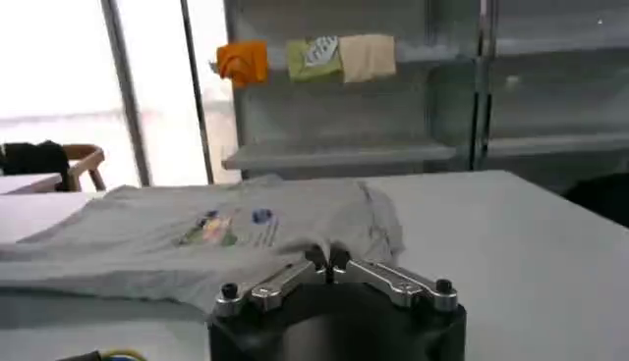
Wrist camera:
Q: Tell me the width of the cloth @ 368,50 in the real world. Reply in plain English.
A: Just about 19.1cm.
